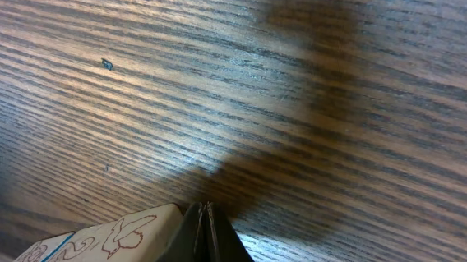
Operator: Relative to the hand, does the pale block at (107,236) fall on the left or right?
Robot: left
